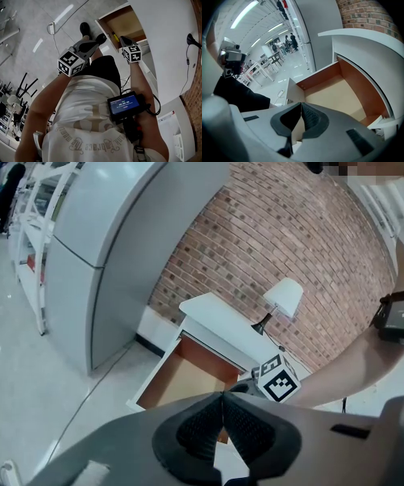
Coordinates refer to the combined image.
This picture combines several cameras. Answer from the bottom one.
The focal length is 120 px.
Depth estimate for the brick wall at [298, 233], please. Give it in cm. It's 62.5 cm away.
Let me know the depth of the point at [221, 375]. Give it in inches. Its depth is about 20.0 in.
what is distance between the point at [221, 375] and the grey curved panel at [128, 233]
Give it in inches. Somewhere around 27.4 in.
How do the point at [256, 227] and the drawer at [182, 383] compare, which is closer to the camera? The drawer at [182, 383] is nearer.
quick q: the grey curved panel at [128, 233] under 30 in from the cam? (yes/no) yes
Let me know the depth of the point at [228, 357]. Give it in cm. Looks like 42.7 cm.
